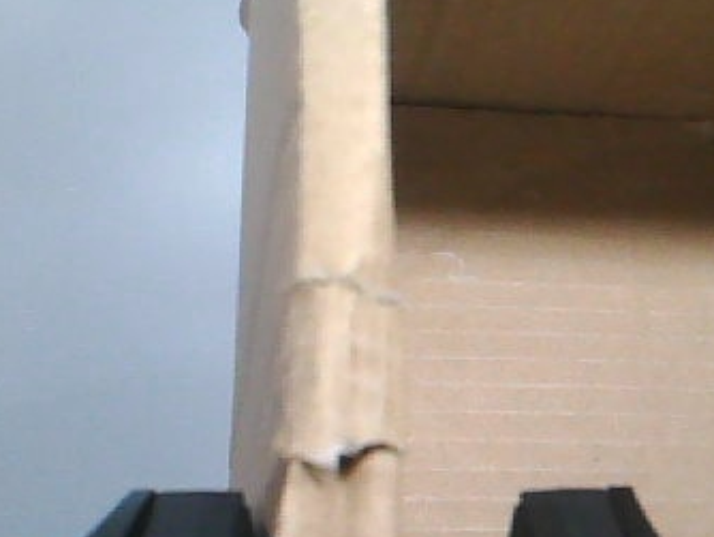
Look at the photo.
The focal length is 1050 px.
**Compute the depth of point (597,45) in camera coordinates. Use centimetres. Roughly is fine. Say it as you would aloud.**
Thirty-two centimetres

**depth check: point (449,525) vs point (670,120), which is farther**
Point (670,120)

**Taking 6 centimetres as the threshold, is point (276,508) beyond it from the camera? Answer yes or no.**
Yes

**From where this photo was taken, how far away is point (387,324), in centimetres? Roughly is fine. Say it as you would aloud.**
Ten centimetres

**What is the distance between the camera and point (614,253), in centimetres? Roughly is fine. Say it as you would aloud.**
Thirty-four centimetres

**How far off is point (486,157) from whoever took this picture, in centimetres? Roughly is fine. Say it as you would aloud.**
Thirty-five centimetres

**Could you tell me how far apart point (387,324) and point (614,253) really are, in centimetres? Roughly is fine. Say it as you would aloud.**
Twenty-five centimetres

